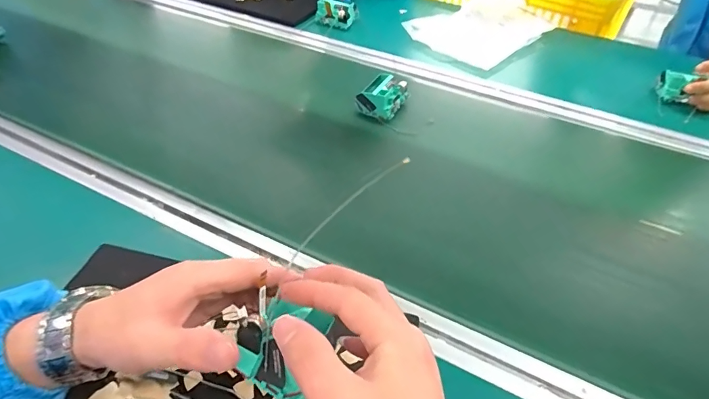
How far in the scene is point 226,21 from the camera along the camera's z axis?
0.842 metres

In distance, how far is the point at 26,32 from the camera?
2.504ft

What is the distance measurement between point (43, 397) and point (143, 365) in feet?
0.341

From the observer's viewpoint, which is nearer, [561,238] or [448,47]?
[561,238]

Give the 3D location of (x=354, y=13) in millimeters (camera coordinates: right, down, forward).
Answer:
(-1, -364, 821)

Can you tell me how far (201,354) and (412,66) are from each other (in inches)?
24.04

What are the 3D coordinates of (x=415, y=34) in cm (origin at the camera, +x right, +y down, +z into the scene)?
(11.1, -30.2, 76.8)

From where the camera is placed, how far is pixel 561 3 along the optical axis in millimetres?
867

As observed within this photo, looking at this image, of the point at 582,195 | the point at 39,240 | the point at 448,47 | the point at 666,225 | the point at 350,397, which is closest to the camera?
the point at 350,397

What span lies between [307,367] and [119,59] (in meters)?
0.677

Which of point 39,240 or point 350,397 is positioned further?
point 39,240

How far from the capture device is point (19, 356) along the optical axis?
256 millimetres

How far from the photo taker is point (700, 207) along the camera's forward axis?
0.640m

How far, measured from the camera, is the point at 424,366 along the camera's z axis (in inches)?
8.17

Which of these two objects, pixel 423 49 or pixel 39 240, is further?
pixel 423 49

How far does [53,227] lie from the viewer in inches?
19.46

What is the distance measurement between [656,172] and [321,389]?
723 mm

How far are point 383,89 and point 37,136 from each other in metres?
0.476

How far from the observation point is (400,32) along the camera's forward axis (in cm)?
79.6

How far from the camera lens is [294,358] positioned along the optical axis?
209 mm

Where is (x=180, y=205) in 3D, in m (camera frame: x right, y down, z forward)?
(-0.198, 0.007, 0.479)

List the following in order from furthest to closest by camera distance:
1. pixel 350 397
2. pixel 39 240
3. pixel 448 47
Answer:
pixel 448 47
pixel 39 240
pixel 350 397

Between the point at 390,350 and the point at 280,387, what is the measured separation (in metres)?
0.078
